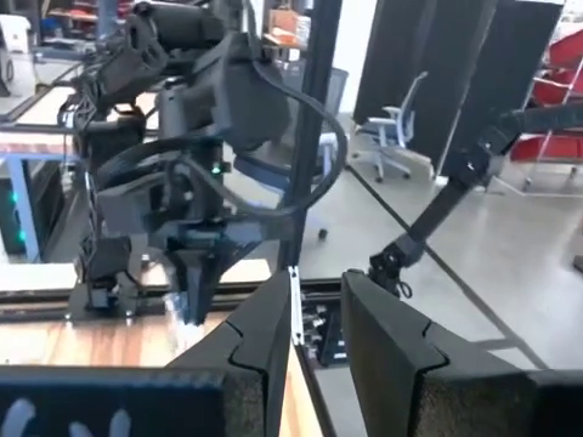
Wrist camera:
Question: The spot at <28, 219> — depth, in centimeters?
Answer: Roughly 168.3 cm.

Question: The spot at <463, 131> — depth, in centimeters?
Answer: Roughly 396.7 cm.

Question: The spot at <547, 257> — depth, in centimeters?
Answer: Roughly 313.5 cm.

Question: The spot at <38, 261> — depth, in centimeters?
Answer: Roughly 183.6 cm.

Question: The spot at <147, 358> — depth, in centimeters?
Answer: Roughly 68.8 cm.

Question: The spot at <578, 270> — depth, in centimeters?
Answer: Roughly 301.3 cm.

